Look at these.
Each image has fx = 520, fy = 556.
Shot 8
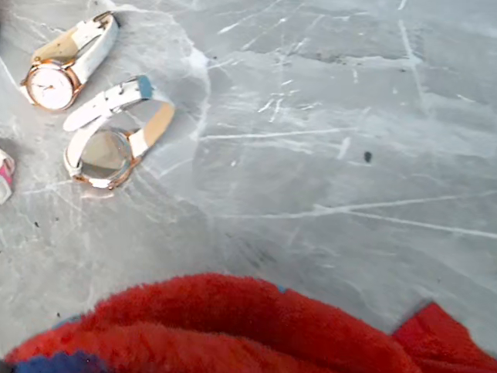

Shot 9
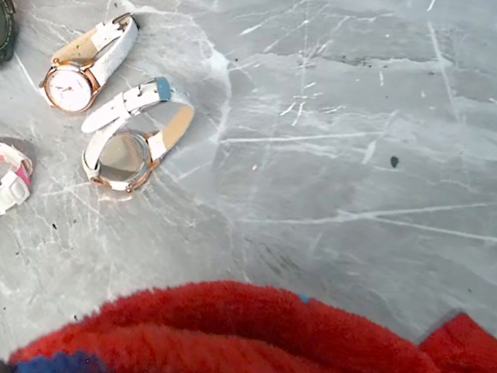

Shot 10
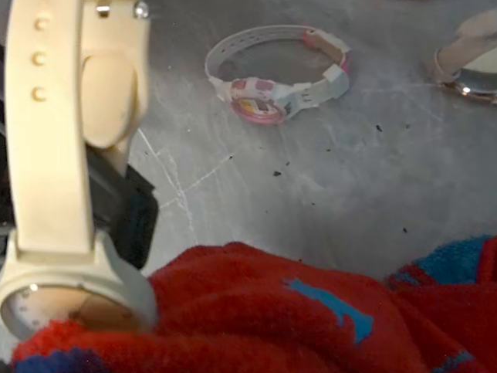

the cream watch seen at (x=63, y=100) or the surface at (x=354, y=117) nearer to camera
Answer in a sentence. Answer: When the cream watch seen at (x=63, y=100) and the surface at (x=354, y=117) are compared by distance to the camera, the closer is the cream watch seen at (x=63, y=100).
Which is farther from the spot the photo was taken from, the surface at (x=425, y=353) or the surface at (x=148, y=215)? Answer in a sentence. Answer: Of the surface at (x=425, y=353) and the surface at (x=148, y=215), the one sitting further away is the surface at (x=425, y=353).
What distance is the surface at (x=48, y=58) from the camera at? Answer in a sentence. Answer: The depth of the surface at (x=48, y=58) is 77 mm.
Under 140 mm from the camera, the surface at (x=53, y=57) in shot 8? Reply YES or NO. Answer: NO
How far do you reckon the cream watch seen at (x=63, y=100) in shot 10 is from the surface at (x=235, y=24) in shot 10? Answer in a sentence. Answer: The vector from the cream watch seen at (x=63, y=100) in shot 10 to the surface at (x=235, y=24) in shot 10 has a length of 250 mm.
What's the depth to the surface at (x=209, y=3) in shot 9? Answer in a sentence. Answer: The surface at (x=209, y=3) in shot 9 has a depth from the camera of 305 mm.
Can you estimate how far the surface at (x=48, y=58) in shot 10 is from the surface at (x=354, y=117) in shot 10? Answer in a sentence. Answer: The estimated distance from the surface at (x=48, y=58) in shot 10 to the surface at (x=354, y=117) in shot 10 is 227 mm.
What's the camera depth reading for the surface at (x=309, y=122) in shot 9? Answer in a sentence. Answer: The surface at (x=309, y=122) in shot 9 is at a depth of 275 mm.
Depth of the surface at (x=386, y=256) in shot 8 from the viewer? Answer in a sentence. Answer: The z-distance from the camera to the surface at (x=386, y=256) in shot 8 is 254 mm.
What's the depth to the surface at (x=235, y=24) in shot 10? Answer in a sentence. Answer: Measured from the camera, the surface at (x=235, y=24) in shot 10 is 315 mm away.
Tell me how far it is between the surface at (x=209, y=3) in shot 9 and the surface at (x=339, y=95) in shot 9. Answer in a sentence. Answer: The Euclidean distance from the surface at (x=209, y=3) in shot 9 to the surface at (x=339, y=95) in shot 9 measures 88 mm.
